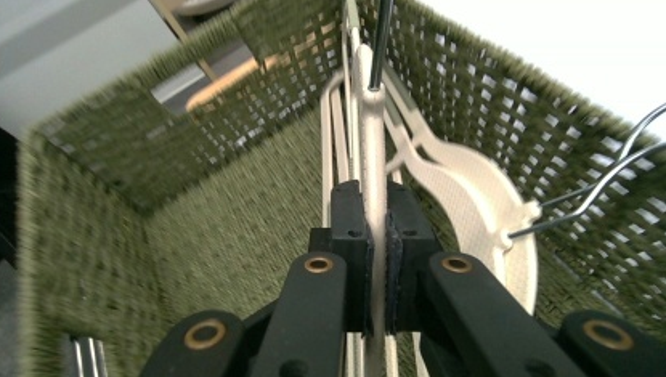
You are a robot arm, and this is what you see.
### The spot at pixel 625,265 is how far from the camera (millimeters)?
176 mm, roughly.

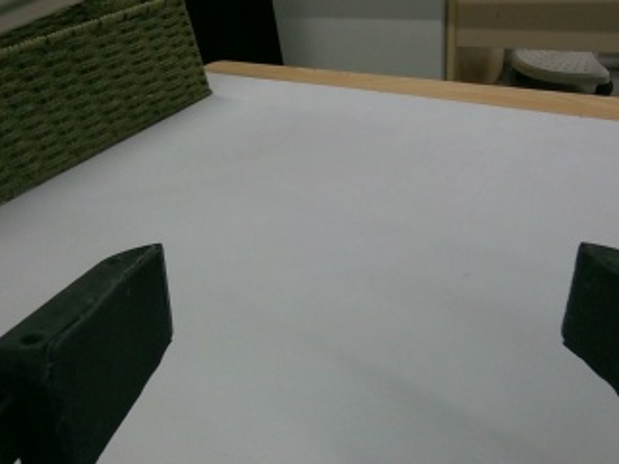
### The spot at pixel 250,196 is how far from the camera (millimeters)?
345 mm, roughly.

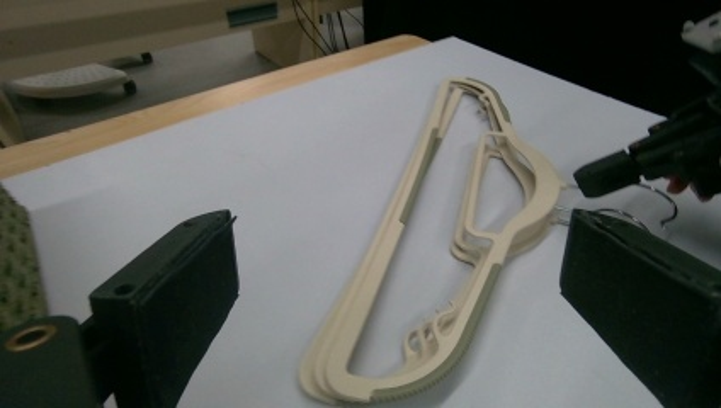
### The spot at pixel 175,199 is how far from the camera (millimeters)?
318 mm, roughly.

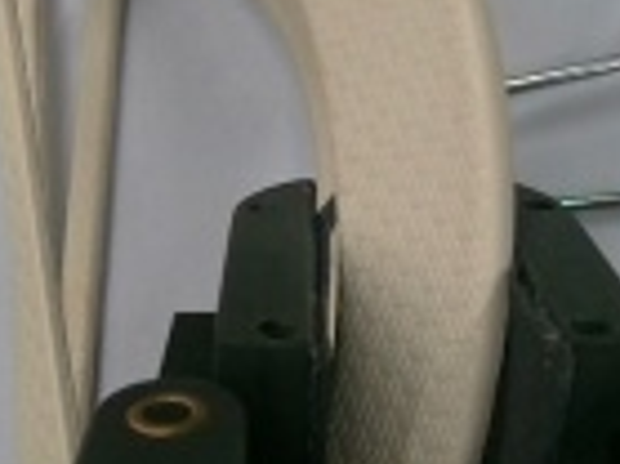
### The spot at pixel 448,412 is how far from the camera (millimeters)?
86 mm, roughly.

